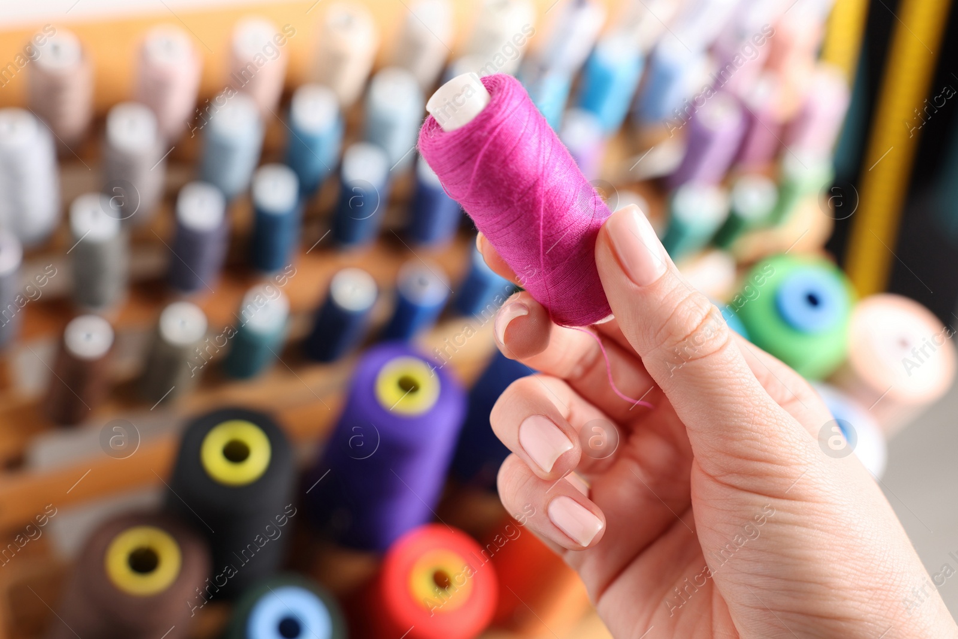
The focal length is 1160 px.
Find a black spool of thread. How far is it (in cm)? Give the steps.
Pixel: (235, 494)
Edges: (227, 408), (244, 588)
Size in the image = sqrt((244 - 227)^2 + (588 - 408)^2) = 181 px
Actual size: about 7.5 cm
Depth = focal length * actual size / size in the image = 1160 * 7.5 / 181 = 48.1 cm
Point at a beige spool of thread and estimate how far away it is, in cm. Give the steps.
Pixel: (62, 87)
Edges: (57, 30), (70, 154)
Size in the image = sqrt((70 - 57)^2 + (154 - 30)^2) = 125 px
Actual size: about 5.5 cm
Depth = focal length * actual size / size in the image = 1160 * 5.5 / 125 = 51.0 cm
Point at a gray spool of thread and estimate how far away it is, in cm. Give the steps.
Pixel: (133, 161)
Edges: (130, 102), (137, 225)
Size in the image = sqrt((137 - 130)^2 + (225 - 102)^2) = 123 px
Actual size: about 5.6 cm
Depth = focal length * actual size / size in the image = 1160 * 5.6 / 123 = 52.8 cm
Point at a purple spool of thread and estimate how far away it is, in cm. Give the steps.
Pixel: (387, 450)
Edges: (349, 545), (424, 356)
Size in the image = sqrt((424 - 349)^2 + (545 - 356)^2) = 203 px
Actual size: about 8.9 cm
Depth = focal length * actual size / size in the image = 1160 * 8.9 / 203 = 50.9 cm
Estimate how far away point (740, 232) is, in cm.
65.9
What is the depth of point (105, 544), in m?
0.45
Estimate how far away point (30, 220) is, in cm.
51.9
